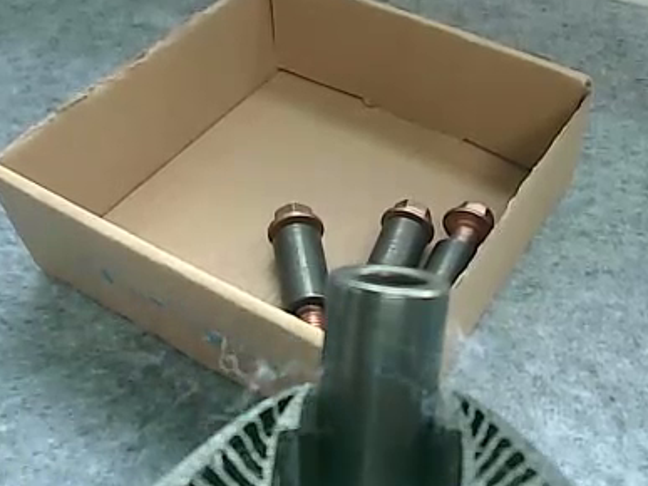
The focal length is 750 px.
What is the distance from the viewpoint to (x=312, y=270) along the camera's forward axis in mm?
262

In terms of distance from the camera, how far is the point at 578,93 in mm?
275

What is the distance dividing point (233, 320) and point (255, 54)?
0.545 ft

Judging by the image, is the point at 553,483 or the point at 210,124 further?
the point at 210,124

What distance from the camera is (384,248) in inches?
10.52

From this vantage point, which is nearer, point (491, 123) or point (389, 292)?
point (389, 292)

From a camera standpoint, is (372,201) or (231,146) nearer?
(372,201)

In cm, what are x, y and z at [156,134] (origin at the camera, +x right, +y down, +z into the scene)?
(-6.7, -4.3, 31.6)

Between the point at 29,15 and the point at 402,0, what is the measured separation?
194mm

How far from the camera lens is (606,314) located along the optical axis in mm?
263

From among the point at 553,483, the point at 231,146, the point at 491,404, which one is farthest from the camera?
the point at 231,146

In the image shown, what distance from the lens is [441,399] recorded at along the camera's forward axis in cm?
11.6

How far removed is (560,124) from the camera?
288 millimetres

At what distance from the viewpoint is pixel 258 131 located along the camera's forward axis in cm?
34.0

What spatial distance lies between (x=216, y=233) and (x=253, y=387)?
0.07 meters

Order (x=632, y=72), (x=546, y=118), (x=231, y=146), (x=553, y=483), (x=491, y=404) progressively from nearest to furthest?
(x=553, y=483) → (x=491, y=404) → (x=546, y=118) → (x=231, y=146) → (x=632, y=72)

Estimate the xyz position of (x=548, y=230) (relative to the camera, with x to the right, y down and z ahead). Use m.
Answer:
(0.089, -0.005, 0.293)

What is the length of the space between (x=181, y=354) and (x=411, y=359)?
0.17 metres

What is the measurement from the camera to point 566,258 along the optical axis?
28.2 cm

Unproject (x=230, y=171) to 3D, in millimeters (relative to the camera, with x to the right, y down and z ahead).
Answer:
(-39, -30, 323)

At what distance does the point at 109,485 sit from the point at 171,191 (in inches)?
4.89

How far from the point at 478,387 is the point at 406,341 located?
15.2 centimetres

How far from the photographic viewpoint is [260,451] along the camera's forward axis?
4.23 inches
